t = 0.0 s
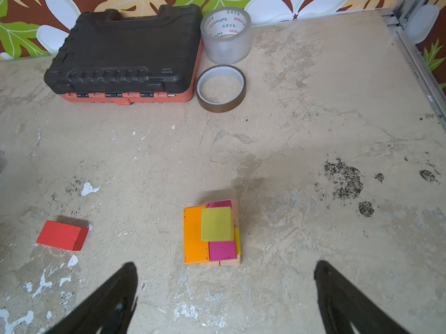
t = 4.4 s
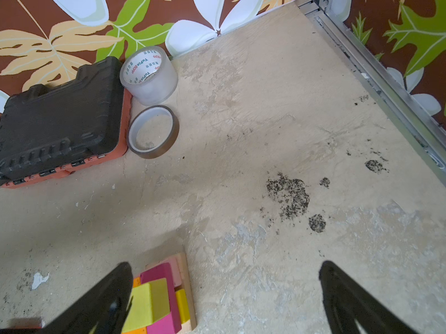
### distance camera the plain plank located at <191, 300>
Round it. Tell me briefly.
Depth: 22 cm.

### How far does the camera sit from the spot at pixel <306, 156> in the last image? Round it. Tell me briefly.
Somewhere near 25 cm.

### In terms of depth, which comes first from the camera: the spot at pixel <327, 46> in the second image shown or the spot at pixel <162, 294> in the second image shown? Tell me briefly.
Closer: the spot at pixel <162, 294> in the second image shown

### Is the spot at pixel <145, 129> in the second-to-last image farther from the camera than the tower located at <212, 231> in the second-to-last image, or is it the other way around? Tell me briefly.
The spot at pixel <145, 129> in the second-to-last image.

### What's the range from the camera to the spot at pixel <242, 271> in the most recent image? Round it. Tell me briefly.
The camera is 22 cm from the spot at pixel <242, 271> in the most recent image.

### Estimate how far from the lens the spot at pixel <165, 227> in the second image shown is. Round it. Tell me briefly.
Its depth is about 27 cm.

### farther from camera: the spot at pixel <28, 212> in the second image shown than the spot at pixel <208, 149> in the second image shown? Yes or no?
Yes

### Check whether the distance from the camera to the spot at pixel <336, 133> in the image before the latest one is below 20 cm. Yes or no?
No

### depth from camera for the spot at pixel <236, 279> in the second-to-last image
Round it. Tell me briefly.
Close to 23 cm.

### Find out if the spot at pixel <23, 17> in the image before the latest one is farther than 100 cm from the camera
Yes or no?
No

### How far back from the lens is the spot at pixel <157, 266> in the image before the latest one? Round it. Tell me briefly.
Roughly 25 cm.

